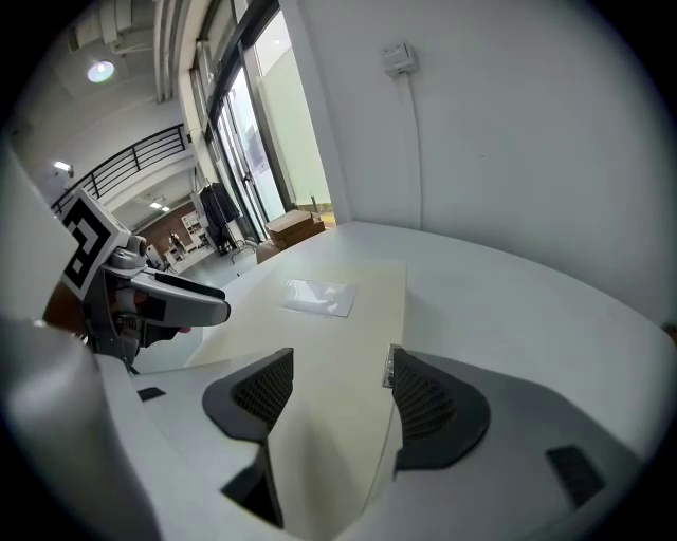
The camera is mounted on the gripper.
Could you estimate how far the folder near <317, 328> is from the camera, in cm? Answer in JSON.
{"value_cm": 16.7}
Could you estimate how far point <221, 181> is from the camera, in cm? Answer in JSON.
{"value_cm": 264.5}
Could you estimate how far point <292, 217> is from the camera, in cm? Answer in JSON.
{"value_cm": 73.9}
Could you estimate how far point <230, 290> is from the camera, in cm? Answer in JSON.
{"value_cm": 39.6}
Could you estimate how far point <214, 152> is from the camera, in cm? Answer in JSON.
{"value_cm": 228.7}
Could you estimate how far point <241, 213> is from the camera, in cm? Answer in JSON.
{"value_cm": 260.6}
